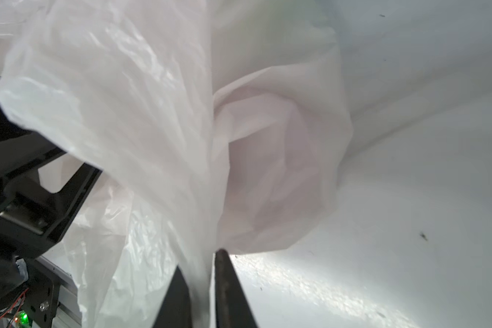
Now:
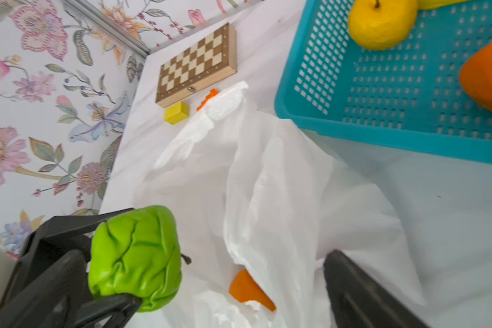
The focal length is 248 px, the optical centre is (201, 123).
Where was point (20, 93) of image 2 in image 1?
out of view
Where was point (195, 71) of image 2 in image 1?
out of view
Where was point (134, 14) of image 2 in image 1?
out of view
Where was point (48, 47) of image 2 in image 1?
out of view
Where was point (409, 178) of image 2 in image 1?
out of view
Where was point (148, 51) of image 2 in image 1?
out of view
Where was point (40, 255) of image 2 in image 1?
moved
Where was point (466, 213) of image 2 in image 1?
[421, 26]
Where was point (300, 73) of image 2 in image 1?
out of view
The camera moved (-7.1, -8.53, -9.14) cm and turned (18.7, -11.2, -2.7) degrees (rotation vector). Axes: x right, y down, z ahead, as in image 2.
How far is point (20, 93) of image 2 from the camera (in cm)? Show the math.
Same point in image 1: out of view, so can't triangulate
Depth ≈ 65.2 cm
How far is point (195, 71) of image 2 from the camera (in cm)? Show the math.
Same point in image 1: out of view, so can't triangulate
Depth ≈ 59.3 cm
